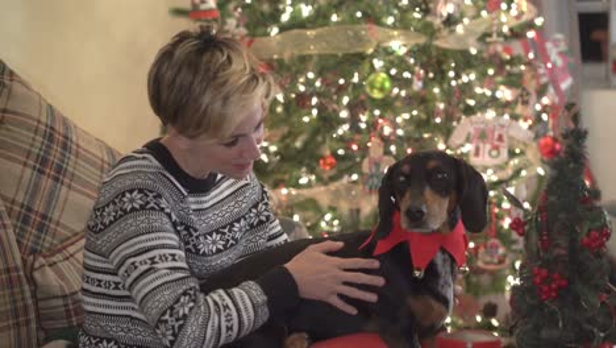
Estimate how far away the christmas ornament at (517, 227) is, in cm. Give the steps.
Edge pixels: (518, 217), (518, 235)
Physical span ~ 4.1 cm
Span in pixels = 235 - 217 = 18 px
Focal length ~ 850 px
Distance from the camera = focal length * physical span / span in pixels = 850 * 4.1 / 18 = 193.6 cm
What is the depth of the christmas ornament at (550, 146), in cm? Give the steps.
Edge pixels: (549, 135), (549, 159)
Physical span ~ 10.5 cm
Span in pixels = 159 - 135 = 24 px
Distance from the camera = focal length * physical span / span in pixels = 850 * 10.5 / 24 = 371.9 cm
